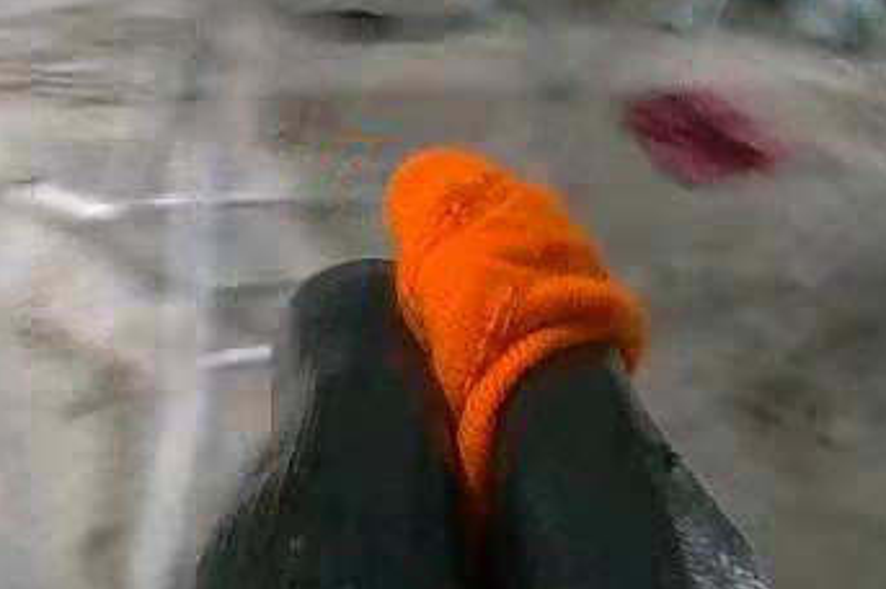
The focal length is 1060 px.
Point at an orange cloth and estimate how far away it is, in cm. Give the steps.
Location: (497, 275)
Edges: (422, 346), (618, 281)
Apparent size = √((618 - 422)² + (346 - 281)²) = 206 px
Real size ≈ 1.5 cm
Distance = focal length · real size / apparent size = 1060 · 1.5 / 206 = 7.7 cm
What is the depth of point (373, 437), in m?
0.066
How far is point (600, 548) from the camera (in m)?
0.060
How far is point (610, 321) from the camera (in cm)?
7.6
